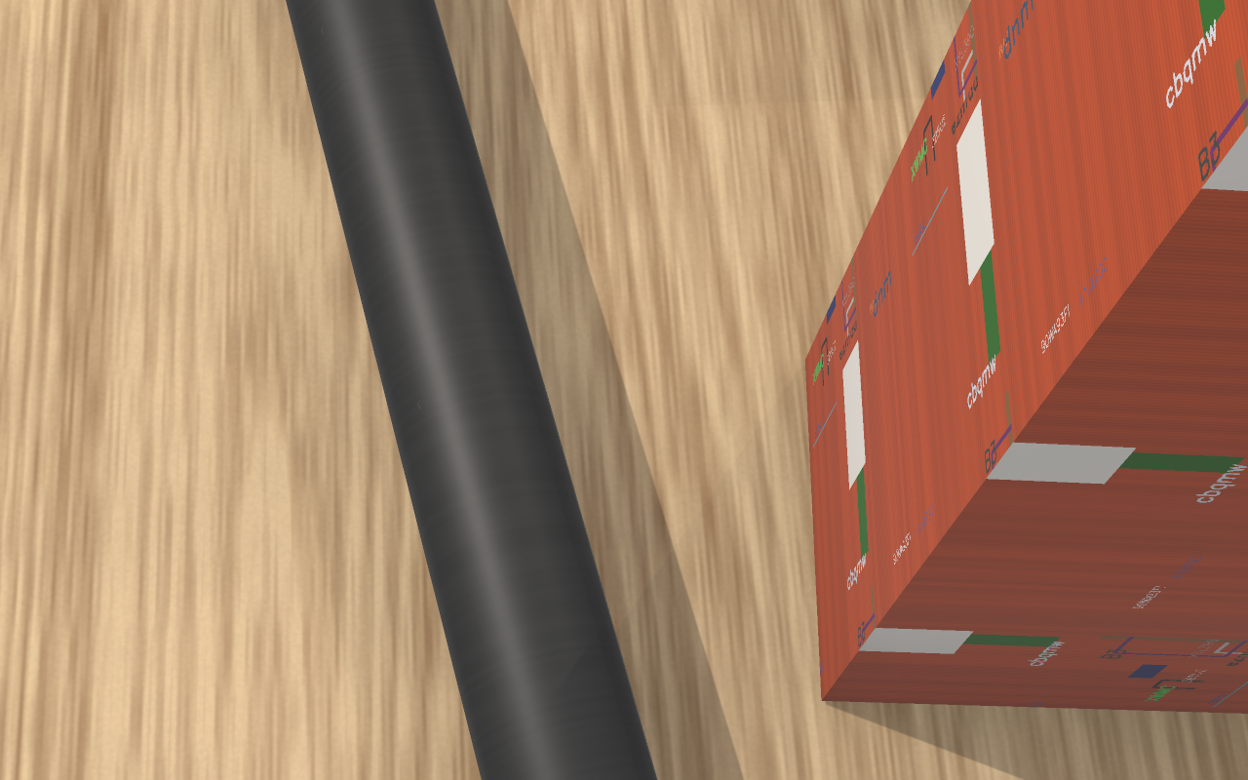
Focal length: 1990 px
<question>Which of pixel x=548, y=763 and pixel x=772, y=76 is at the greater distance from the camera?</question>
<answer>Pixel x=772, y=76.</answer>
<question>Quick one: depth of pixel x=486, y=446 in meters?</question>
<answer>0.297 m.</answer>
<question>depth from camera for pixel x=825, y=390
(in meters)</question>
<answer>0.320 m.</answer>
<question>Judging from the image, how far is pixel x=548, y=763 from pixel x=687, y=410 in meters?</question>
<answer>0.075 m.</answer>
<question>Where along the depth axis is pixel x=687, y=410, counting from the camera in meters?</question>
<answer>0.332 m.</answer>
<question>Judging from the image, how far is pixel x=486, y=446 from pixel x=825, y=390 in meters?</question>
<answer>0.058 m.</answer>
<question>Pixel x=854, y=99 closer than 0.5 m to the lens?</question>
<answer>Yep.</answer>
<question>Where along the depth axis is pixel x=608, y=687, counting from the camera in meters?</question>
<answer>0.286 m.</answer>
